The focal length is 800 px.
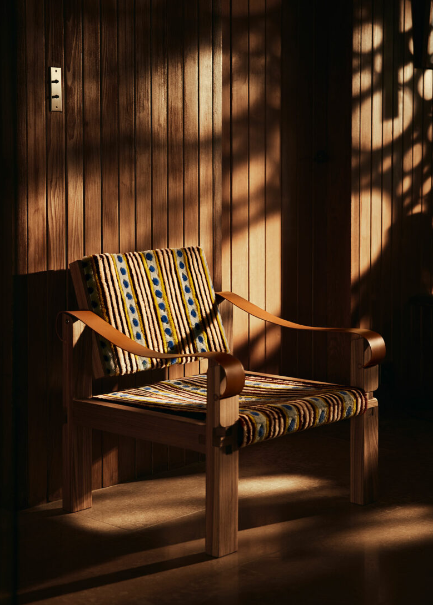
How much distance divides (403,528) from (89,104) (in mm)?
1746

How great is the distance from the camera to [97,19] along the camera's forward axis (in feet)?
9.01

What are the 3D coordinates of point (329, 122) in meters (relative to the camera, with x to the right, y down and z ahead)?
(0.56, -0.89, 3.92)

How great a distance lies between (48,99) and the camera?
263 cm

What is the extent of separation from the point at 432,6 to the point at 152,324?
8.35 feet

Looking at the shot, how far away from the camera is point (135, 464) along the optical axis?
9.87 feet

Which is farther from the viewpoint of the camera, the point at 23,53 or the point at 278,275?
the point at 278,275

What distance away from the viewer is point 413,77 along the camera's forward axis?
4.22 m

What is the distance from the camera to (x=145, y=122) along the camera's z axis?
2.93 meters

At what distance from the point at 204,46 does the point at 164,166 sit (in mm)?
521

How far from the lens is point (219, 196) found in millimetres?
3228

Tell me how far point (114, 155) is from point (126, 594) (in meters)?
1.52

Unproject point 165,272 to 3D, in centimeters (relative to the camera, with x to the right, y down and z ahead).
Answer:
(-18, -11, 284)

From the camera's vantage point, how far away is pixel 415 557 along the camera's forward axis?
224 cm

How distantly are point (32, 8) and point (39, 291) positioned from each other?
0.92m

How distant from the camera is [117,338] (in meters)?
2.46

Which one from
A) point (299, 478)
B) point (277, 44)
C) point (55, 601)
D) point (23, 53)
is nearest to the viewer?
point (55, 601)

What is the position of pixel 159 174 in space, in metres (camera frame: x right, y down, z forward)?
(-0.22, -0.48, 2.99)

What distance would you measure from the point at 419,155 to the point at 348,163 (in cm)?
66

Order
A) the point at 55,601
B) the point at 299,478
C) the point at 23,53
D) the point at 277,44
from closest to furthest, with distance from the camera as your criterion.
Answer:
the point at 55,601 < the point at 23,53 < the point at 299,478 < the point at 277,44

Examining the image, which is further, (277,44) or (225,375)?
(277,44)

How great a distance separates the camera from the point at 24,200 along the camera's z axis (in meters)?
2.59

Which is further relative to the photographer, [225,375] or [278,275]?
[278,275]
